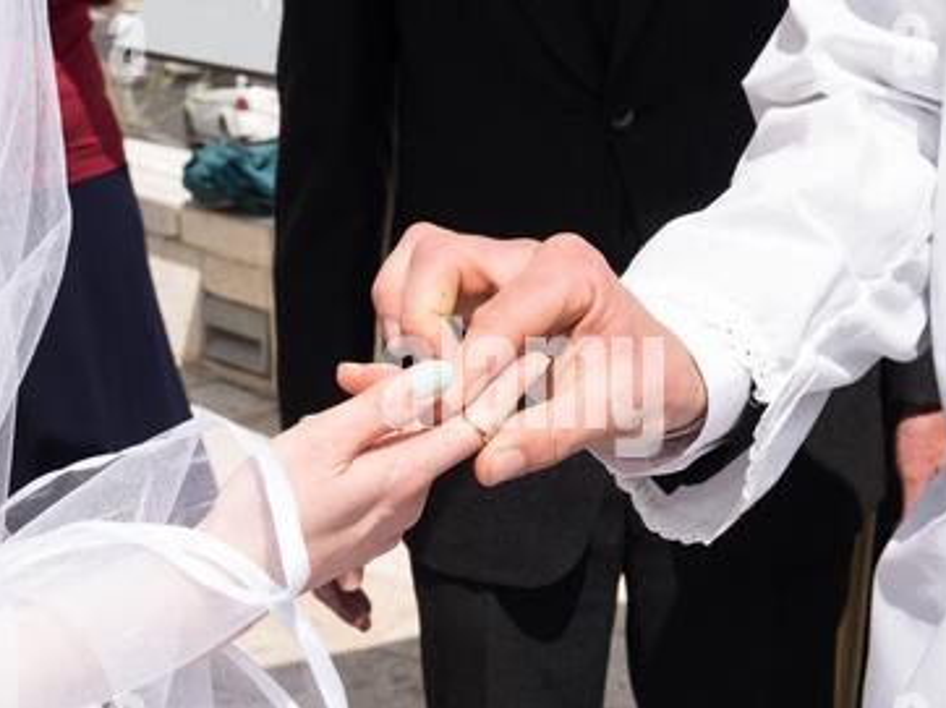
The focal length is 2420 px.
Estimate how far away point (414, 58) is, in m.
2.099
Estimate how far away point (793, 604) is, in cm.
221.6
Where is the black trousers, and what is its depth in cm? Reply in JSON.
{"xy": [680, 646], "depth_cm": 221.4}
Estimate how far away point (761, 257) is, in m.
1.656
